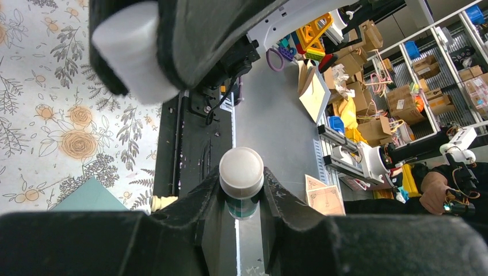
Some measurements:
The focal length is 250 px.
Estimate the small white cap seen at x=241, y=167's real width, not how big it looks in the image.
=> 0.019 m.
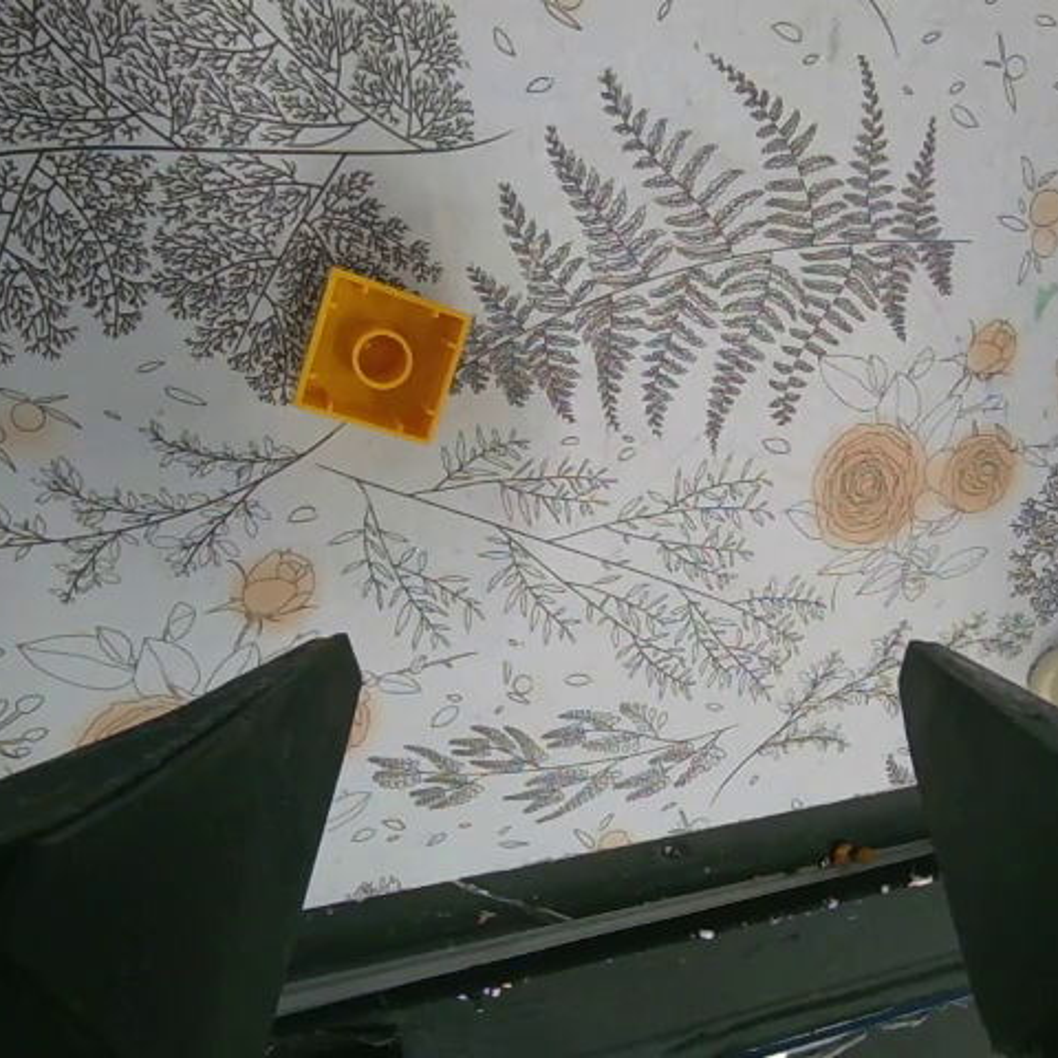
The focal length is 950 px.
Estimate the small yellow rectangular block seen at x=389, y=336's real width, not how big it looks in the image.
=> 0.031 m.
